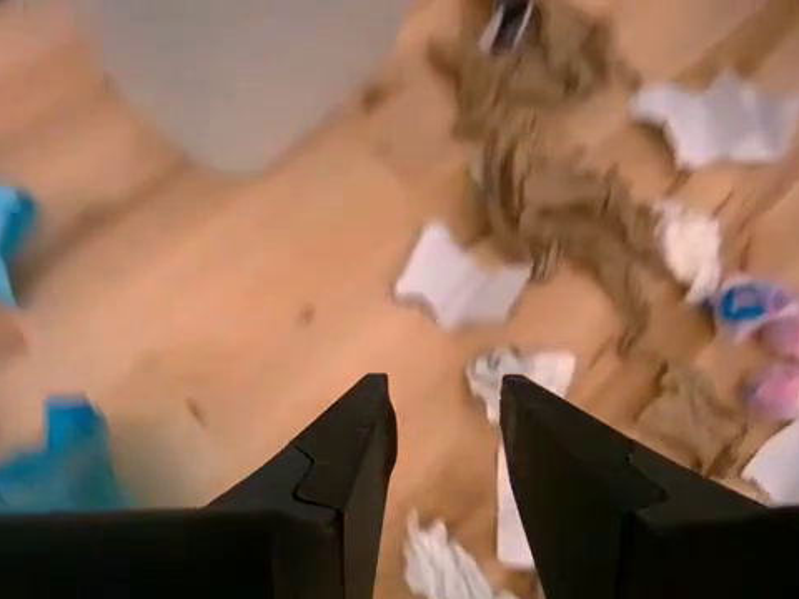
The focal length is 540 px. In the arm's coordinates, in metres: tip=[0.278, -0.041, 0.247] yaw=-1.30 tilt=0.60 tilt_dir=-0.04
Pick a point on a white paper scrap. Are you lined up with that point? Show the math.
White paper scrap: at (798, 468)
Where the gripper would land if it went straight down: (337, 417)
Offset right in the image ~ 0.341 m
Offset up in the image ~ -0.038 m
Image right, in the arm's axes = (cos(yaw), sin(yaw)) = (cos(-1.30), sin(-1.30)) = (0.267, -0.964)
Image up, in the arm's axes = (-sin(yaw), cos(yaw)) = (0.964, 0.267)
Move = offset right * image right + offset up * image up = 0.341 * (0.267, -0.964) + (-0.038) * (0.964, 0.267) = (0.054, -0.339) m
New position = tip + move = (0.278, -0.041) + (0.054, -0.339) = (0.332, -0.380) m
Distance to move = sqrt(0.054**2 + (-0.339)**2) = 0.343 m
Lined up (within 0.02 m)? 0.343 >= 0.02, so no
